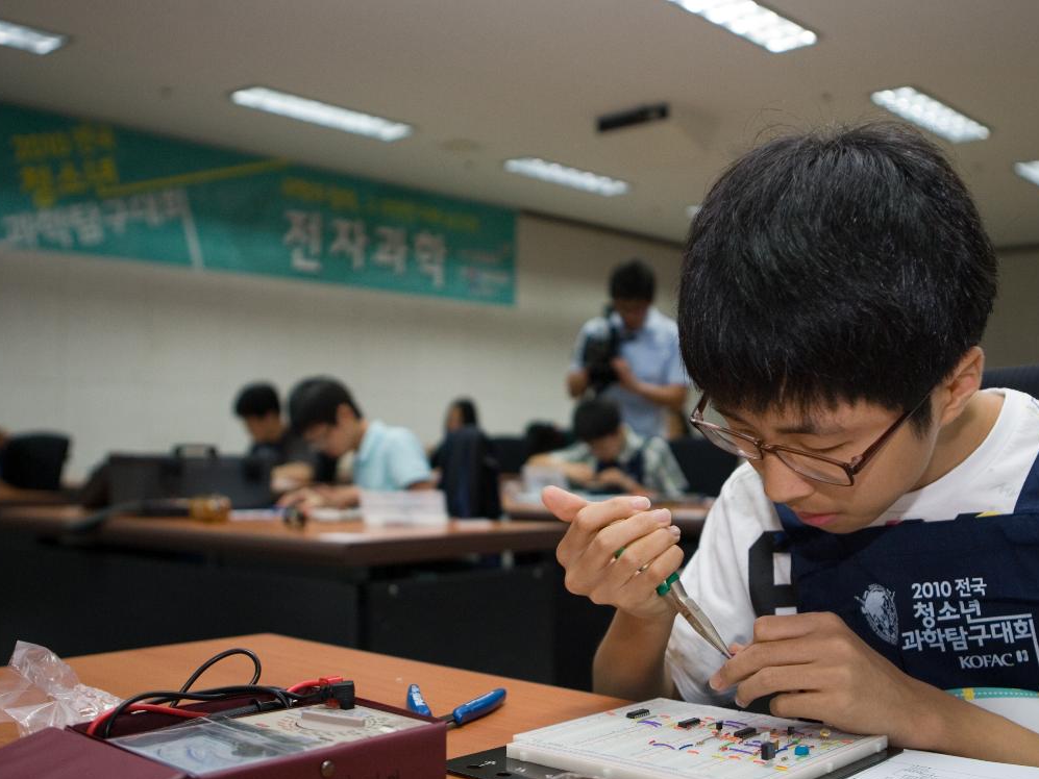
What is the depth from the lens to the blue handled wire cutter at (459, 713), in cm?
86.9
